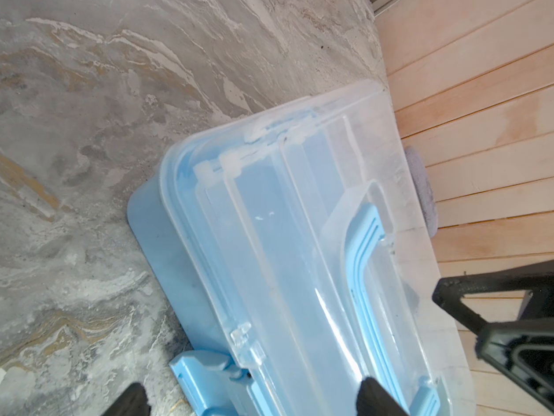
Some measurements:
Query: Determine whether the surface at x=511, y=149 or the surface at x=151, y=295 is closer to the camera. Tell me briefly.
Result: It's the surface at x=151, y=295.
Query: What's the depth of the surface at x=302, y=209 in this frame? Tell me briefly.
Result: 13.4 centimeters or so.
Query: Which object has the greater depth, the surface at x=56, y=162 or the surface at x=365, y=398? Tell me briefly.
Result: The surface at x=56, y=162 is the farther one.
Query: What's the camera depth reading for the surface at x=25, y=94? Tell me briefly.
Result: Depth: 15.9 centimeters.
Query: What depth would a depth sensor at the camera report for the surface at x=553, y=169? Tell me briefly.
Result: I'd estimate 52.9 centimeters.
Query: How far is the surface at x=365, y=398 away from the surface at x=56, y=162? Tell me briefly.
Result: ~18.9 centimeters
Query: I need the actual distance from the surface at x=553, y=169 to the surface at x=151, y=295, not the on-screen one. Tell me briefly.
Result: About 64.3 centimeters.
